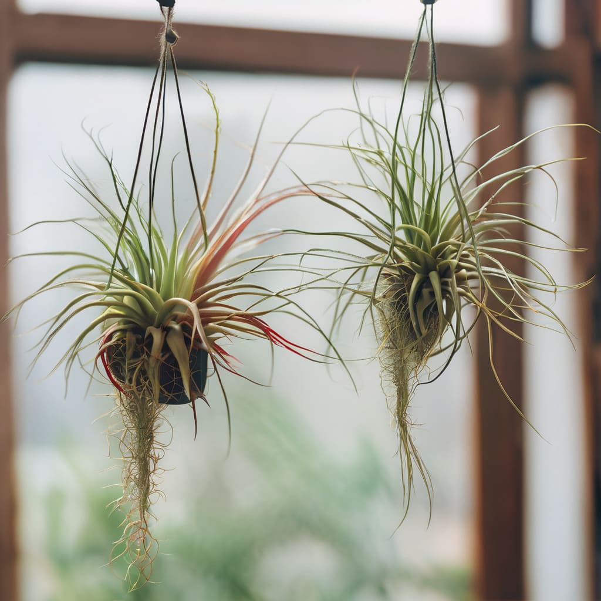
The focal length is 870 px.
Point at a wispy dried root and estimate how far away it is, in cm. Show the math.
Pixel: (403, 371)
Edge pixels: (396, 279), (405, 513)
Apparent size = sqrt((405 - 396)**2 + (513 - 279)**2) = 234 px
Physical size ~ 17.1 cm
Depth = focal length * physical size / apparent size = 870 * 17.1 / 234 = 63.6 cm
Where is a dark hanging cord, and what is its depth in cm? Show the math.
Pixel: (161, 67)
Edge pixels: (108, 286), (174, 0)
Apparent size = sqrt((174 - 108)**2 + (286 - 0)**2) = 294 px
Physical size ~ 19.9 cm
Depth = focal length * physical size / apparent size = 870 * 19.9 / 294 = 58.9 cm
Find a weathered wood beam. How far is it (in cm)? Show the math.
Pixel: (273, 51)
Edge pixels: (17, 34), (572, 68)
Apparent size = sqrt((572 - 17)**2 + (68 - 34)**2) = 556 px
Physical size ~ 71.0 cm
Depth = focal length * physical size / apparent size = 870 * 71.0 / 556 = 111.1 cm
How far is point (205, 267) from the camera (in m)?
0.631
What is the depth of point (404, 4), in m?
1.157
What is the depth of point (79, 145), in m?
1.103
